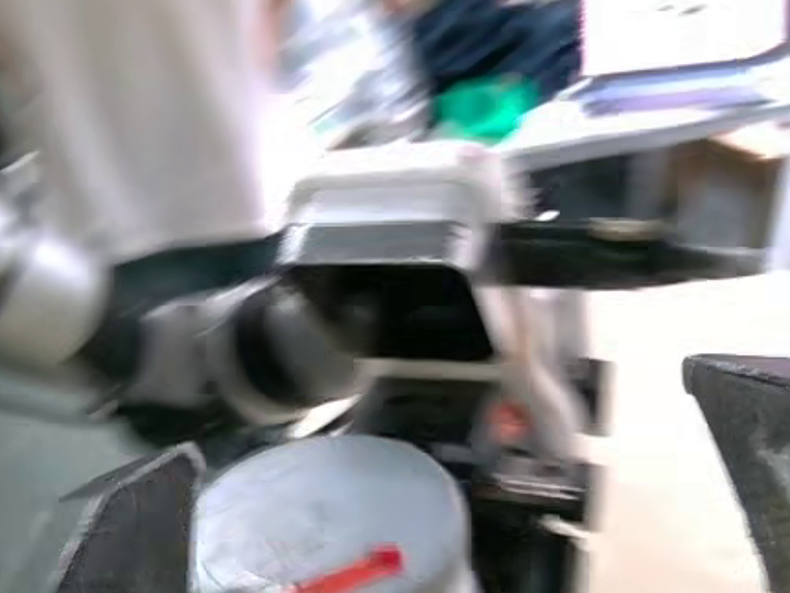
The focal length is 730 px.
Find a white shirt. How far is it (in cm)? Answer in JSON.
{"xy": [155, 116], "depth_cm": 94.5}
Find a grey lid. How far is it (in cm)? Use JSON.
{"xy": [299, 512], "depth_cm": 11.4}
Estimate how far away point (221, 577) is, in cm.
10.5
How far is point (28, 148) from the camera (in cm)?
94.1
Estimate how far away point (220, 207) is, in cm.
96.0
